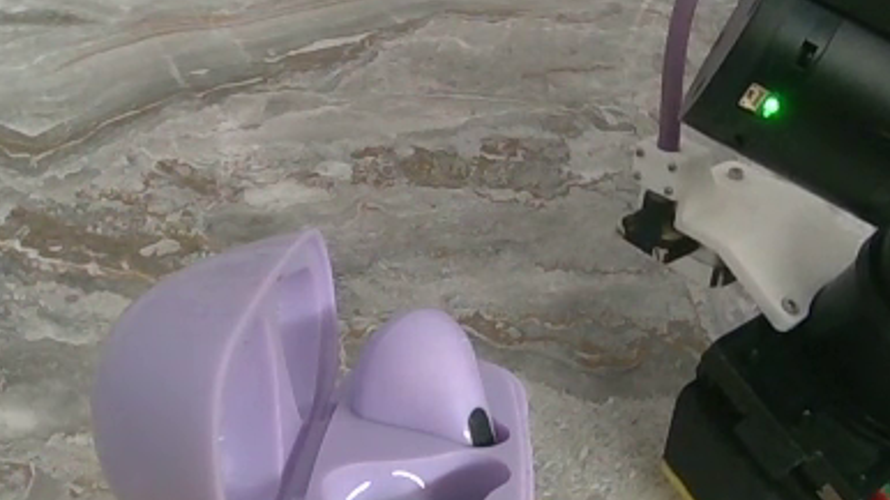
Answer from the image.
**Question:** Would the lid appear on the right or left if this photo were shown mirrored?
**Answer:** Right.

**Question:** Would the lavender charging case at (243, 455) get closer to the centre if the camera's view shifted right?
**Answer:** No.

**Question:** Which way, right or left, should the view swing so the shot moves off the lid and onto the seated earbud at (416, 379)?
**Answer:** Right.

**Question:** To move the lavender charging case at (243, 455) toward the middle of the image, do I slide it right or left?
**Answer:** Right.

